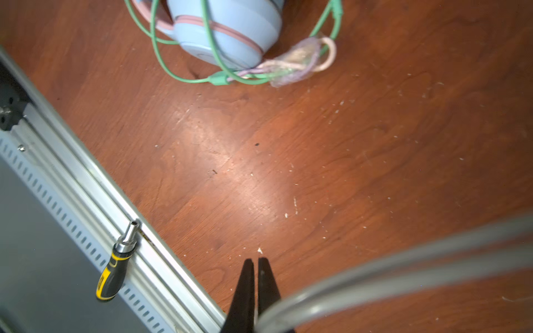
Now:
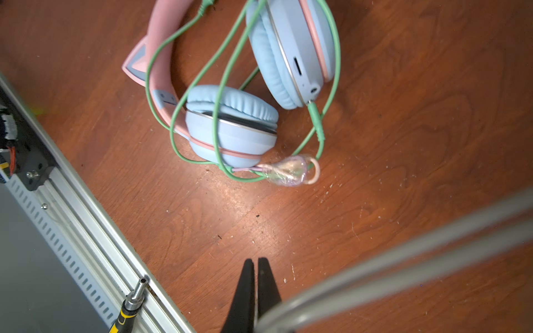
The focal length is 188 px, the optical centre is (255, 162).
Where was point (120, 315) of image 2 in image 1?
[111, 257]
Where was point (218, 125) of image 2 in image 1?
out of view
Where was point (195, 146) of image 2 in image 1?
[179, 28]
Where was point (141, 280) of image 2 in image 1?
[131, 223]
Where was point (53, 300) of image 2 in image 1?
[43, 249]
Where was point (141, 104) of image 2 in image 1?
[119, 17]
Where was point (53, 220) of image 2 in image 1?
[33, 164]
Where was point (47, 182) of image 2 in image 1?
[22, 122]
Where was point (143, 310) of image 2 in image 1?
[136, 254]
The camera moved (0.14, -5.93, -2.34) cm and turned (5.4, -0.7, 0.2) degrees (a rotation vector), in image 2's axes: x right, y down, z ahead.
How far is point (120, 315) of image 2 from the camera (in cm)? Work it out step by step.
In image 1: (111, 257)
Lens distortion: small, but non-square pixels can throw off triangulation
Depth ≈ 26.5 cm
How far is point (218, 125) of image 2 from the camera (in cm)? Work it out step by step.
In image 1: out of view, so can't triangulate
Depth ≈ 13.7 cm
